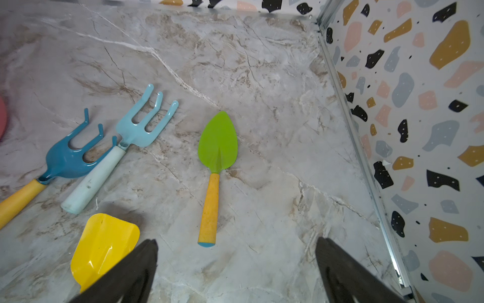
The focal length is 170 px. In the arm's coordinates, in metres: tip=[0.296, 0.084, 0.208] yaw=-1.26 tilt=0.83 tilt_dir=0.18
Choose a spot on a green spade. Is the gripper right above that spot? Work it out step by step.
Green spade: pixel (217, 141)
Going straight down, the gripper lands at: (222, 227)
Offset right in the picture: about -0.016 m
Offset up in the picture: about 0.137 m
Picture right, in the arm's axes = (cos(yaw), sin(yaw)) = (cos(-1.26), sin(-1.26)) = (0.306, -0.952)
Picture up, in the arm's axes = (-sin(yaw), cos(yaw)) = (0.952, 0.306)
Move = offset right * picture right + offset up * picture up = -0.016 * (0.306, -0.952) + 0.137 * (0.952, 0.306) = (0.126, 0.057) m
Goal = tip + move = (0.296, 0.084) + (0.126, 0.057) = (0.422, 0.141) m
Length of the move = sqrt(0.126^2 + 0.057^2) = 0.138 m
Lined up (within 0.02 m)? 0.138 >= 0.02, so no
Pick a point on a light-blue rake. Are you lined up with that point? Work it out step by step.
Light-blue rake: pixel (139, 128)
Going straight down, the gripper lands at: (222, 227)
Offset right in the picture: about -0.153 m
Offset up in the picture: about 0.150 m
Picture right, in the arm's axes = (cos(yaw), sin(yaw)) = (cos(-1.26), sin(-1.26)) = (0.306, -0.952)
Picture up, in the arm's axes = (-sin(yaw), cos(yaw)) = (0.952, 0.306)
Move = offset right * picture right + offset up * picture up = -0.153 * (0.306, -0.952) + 0.150 * (0.952, 0.306) = (0.096, 0.192) m
Goal = tip + move = (0.296, 0.084) + (0.096, 0.192) = (0.392, 0.276) m
Length of the move = sqrt(0.096^2 + 0.192^2) = 0.215 m
Lined up (within 0.02 m)? 0.215 >= 0.02, so no
